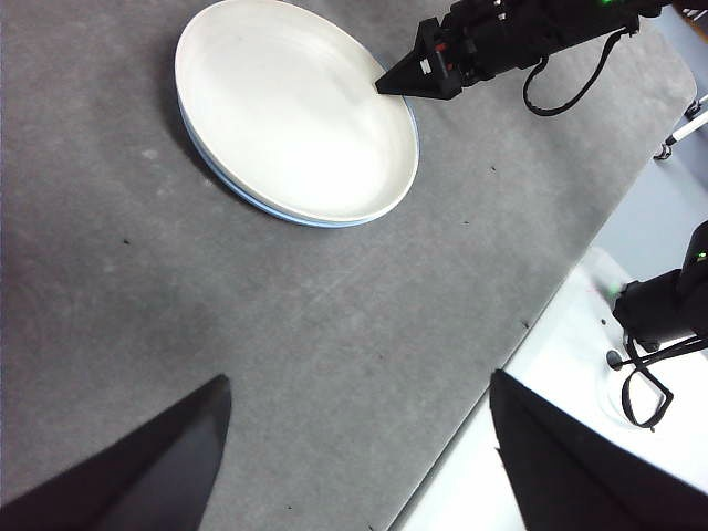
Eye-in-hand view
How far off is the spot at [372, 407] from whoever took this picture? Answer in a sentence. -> The depth of the spot at [372, 407] is 0.361 meters.
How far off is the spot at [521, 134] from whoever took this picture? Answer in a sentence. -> The depth of the spot at [521, 134] is 0.556 meters.
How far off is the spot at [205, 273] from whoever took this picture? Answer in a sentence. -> The depth of the spot at [205, 273] is 0.342 meters.
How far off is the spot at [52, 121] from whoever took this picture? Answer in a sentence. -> The depth of the spot at [52, 121] is 0.333 meters.
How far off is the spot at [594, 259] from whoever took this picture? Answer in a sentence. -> The depth of the spot at [594, 259] is 0.531 meters.
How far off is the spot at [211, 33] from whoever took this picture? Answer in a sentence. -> The depth of the spot at [211, 33] is 0.391 meters.
